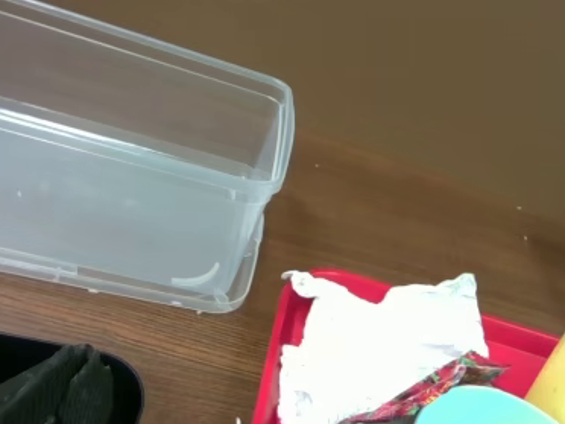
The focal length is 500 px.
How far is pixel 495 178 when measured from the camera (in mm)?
629

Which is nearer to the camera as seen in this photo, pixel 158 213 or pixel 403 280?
pixel 158 213

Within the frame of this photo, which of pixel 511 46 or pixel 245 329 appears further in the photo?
pixel 511 46

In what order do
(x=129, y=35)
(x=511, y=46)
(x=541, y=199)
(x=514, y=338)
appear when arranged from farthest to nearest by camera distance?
(x=541, y=199)
(x=511, y=46)
(x=129, y=35)
(x=514, y=338)

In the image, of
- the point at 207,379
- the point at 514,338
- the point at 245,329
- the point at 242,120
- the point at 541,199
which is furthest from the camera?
the point at 541,199

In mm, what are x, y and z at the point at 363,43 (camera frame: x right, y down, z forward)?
(95, -196, 559)

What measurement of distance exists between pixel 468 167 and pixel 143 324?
1.541 feet

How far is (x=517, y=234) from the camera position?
1.834 feet

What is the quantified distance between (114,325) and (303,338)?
11.6 cm

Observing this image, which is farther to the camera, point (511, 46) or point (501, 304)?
point (511, 46)

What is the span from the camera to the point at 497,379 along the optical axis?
0.350 meters

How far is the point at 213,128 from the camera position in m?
0.456

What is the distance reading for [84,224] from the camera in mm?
315

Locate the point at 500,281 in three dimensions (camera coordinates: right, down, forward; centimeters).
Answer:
(21.5, 6.9, 46.5)

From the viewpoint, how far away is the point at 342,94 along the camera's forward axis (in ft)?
1.948

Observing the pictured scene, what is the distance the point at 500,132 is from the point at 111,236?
1.586ft

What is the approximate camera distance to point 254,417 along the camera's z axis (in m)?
0.265

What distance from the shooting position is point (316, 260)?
41.2cm

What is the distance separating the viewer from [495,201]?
62.1 centimetres

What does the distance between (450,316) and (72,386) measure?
0.314 m

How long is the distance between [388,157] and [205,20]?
0.899ft

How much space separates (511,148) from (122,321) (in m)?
0.509

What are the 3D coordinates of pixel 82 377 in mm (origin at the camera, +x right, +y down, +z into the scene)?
(-35, 29, 93)
